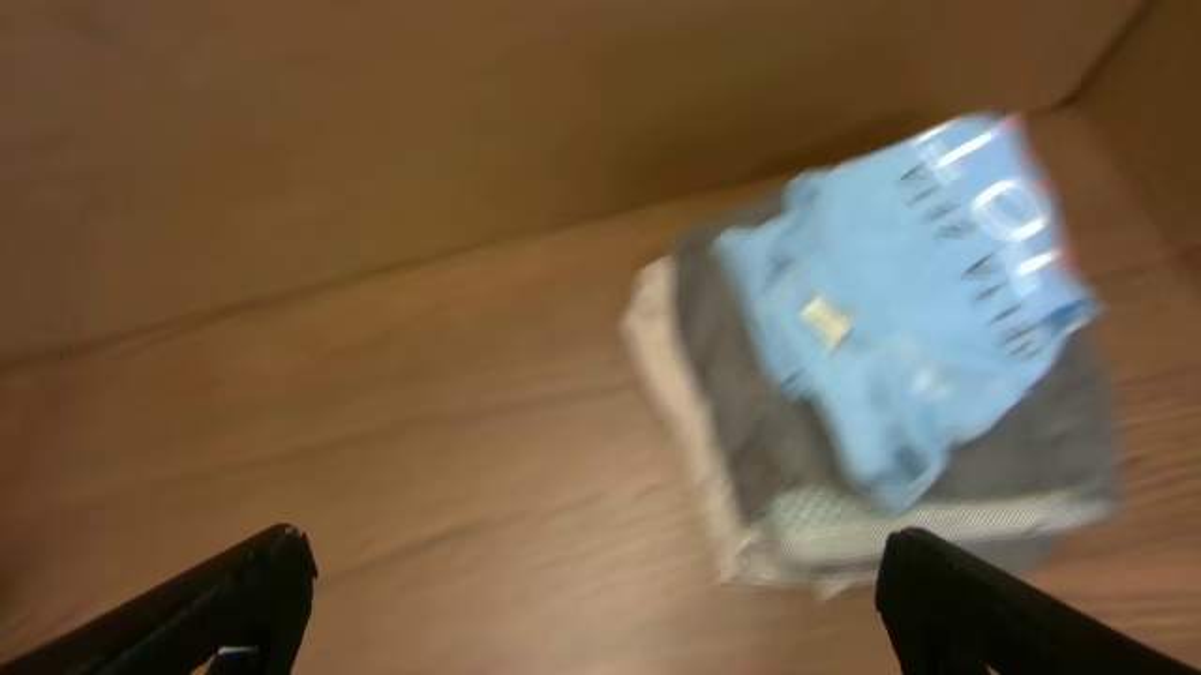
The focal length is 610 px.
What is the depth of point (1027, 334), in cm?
35.6
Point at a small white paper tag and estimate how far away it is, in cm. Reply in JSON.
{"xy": [828, 321], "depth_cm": 37.5}
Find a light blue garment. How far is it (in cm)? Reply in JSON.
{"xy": [911, 240], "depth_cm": 37.6}
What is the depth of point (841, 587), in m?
0.419
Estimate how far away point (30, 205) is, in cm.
41.9
